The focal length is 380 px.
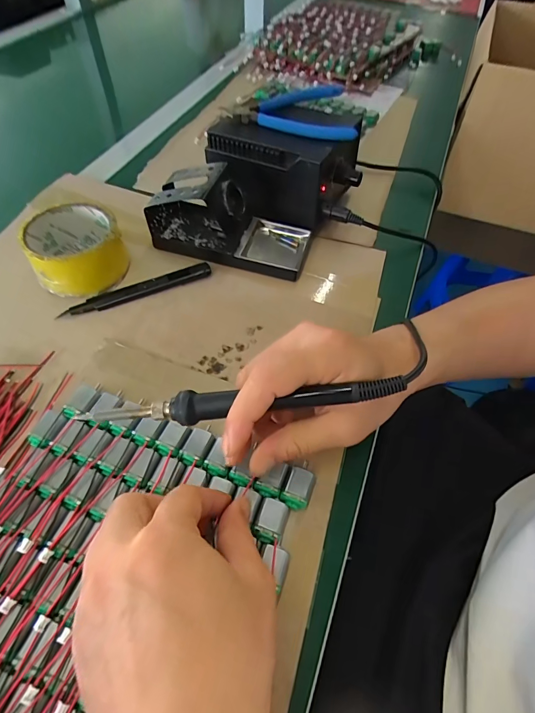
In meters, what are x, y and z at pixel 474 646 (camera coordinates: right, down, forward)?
(0.161, 0.225, 0.293)

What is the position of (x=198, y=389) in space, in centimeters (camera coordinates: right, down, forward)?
(-5.8, 2.8, 31.6)

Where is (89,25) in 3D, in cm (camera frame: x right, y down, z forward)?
(-42.1, -78.5, 89.5)

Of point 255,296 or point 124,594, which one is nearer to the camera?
point 124,594

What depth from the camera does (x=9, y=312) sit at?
35.1cm

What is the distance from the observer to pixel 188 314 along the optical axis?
1.181ft

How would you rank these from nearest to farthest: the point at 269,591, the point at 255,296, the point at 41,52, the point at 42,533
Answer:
the point at 269,591 < the point at 42,533 < the point at 255,296 < the point at 41,52

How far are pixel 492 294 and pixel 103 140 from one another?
118.7 centimetres

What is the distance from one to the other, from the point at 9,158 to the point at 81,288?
3.281 ft

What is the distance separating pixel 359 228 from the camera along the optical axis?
408 millimetres

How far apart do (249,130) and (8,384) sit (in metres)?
0.341

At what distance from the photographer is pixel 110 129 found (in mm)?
1091

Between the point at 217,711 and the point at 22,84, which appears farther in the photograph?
the point at 22,84

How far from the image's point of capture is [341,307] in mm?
374

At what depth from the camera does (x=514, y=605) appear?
0.278 m

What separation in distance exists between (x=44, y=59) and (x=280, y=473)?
1.196m

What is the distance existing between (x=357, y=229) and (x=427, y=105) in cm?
57.3

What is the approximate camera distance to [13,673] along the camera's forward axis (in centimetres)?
20.1

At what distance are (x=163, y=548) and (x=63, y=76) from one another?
1.237 metres

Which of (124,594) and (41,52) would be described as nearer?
(124,594)

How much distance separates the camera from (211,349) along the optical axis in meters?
0.340

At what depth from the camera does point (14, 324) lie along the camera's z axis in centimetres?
34.3

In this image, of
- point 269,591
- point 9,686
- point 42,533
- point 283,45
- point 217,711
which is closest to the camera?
point 217,711
